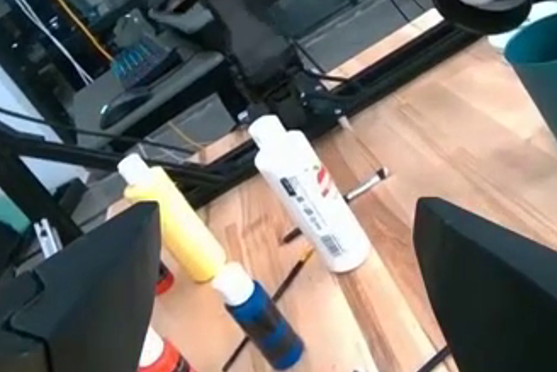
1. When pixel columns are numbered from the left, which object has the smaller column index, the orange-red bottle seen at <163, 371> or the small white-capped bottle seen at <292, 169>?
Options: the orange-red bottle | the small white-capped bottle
the orange-red bottle
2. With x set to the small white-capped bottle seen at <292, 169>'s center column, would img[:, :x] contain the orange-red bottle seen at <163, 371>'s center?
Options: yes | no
yes
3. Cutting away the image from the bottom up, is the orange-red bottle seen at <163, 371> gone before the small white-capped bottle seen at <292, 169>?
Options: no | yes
yes
